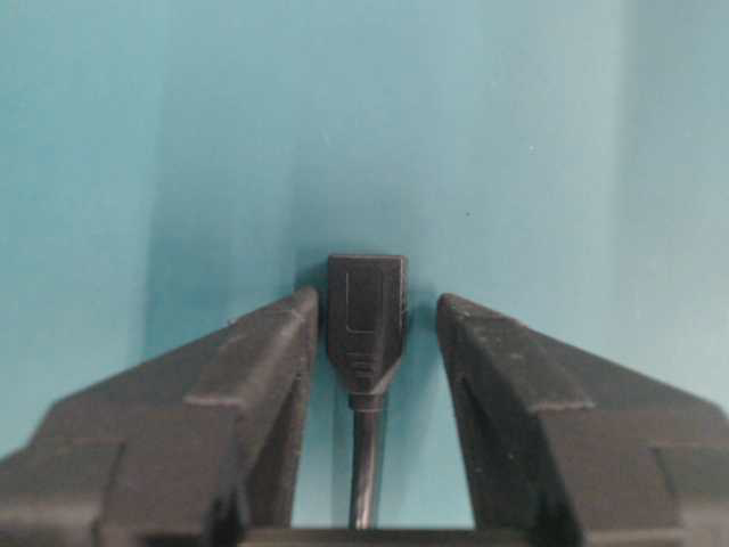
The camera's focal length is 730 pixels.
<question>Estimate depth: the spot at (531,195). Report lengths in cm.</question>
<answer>15.5 centimeters</answer>
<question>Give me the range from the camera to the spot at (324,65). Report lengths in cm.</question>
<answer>15.2 centimeters</answer>
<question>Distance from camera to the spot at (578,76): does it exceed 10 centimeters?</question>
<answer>yes</answer>
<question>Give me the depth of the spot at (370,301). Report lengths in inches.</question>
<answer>6.2 inches</answer>
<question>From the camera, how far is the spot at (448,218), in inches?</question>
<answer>6.1 inches</answer>
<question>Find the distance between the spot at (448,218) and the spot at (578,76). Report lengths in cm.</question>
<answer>4.1 centimeters</answer>
